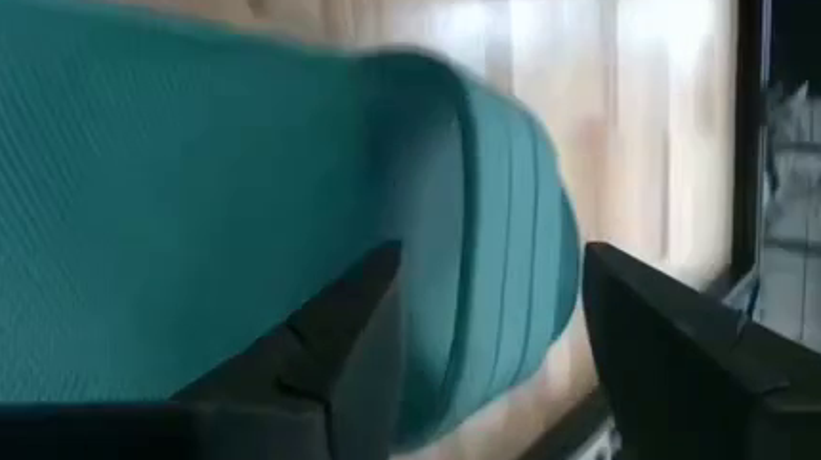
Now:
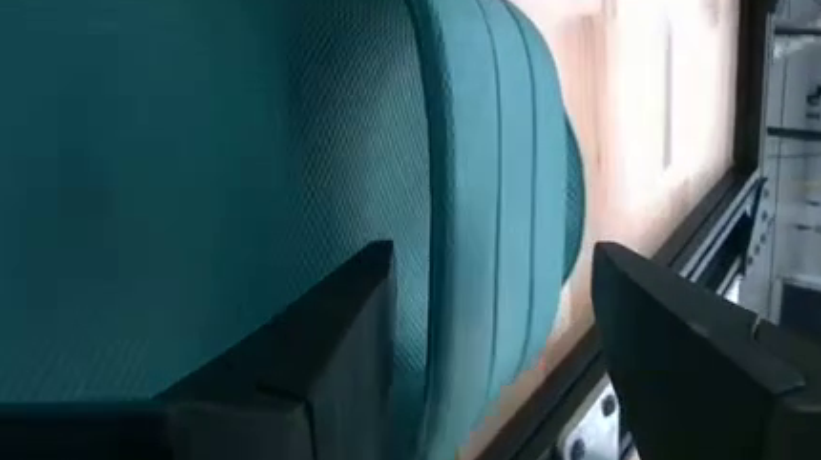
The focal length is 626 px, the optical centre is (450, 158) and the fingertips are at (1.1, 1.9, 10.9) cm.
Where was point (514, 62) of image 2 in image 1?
[525, 145]
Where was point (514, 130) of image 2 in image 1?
[520, 197]
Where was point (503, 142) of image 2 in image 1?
[514, 199]
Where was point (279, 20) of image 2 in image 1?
[364, 110]
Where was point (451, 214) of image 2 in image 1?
[473, 260]
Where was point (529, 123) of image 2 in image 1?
[532, 192]
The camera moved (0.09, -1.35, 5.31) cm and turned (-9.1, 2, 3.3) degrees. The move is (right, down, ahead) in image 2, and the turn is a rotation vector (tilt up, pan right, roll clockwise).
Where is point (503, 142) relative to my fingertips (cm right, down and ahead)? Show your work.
Same point in image 1: (514, 199)
Lens distortion: small
Without the rotation = (514, 199) rotated by (9.1, -2, -3.3) degrees = (491, 96)
Disparity in y = 96 − 142 = -46 px
Pixels from centre = 96 − 158 = -62 px
Depth = (focal length × move down − pixels from centre × move ahead) ÷ disparity = (626 × (-1.35) − (-62) × 5.31) ÷ (-46) = (-845.1 − (-329.22)) ÷ (-46) = -515.88 ÷ (-46) = 11.2 cm
Right of the camera = (x − centre x) × depth ÷ focal length = (503 − 450) × 11.2 ÷ 626 = 0.9 cm
Down from the camera = (y − centre y) × depth ÷ focal length = (142 − 158) × 11.2 ÷ 626 = -0.3 cm
From the fingertips = (right, down, depth) − fingertips = (0.9, -0.3, 11.2) − (1.1, 1.9, 10.9) = (-0.2, -2.2, 0.3) cm
Between the fingers? no
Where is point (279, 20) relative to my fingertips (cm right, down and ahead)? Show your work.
Same point in image 1: (364, 110)
Lens distortion: small
Without the rotation = (364, 110) rotated by (9.1, -2, -3.3) degrees = (334, 13)
Disparity in x = 334 − 279 = 55 px
Pixels from centre = 334 − 450 = -116 px
Depth = (focal length × move right − pixels from centre × move ahead) ÷ disparity = (626 × 0.09 − (-116) × 5.31) ÷ 55 = (56.34 − (-615.96)) ÷ 55 = 672.3 ÷ 55 = 12.2 cm
Right of the camera = (x − centre x) × depth ÷ focal length = (279 − 450) × 12.2 ÷ 626 = -3.3 cm
Down from the camera = (y − centre y) × depth ÷ focal length = (20 − 158) × 12.2 ÷ 626 = -2.7 cm
From the fingertips = (right, down, depth) − fingertips = (-3.3, -2.7, 12.2) − (1.1, 1.9, 10.9) = (-4.4, -4.6, 1.3) cm
Between the fingers? no
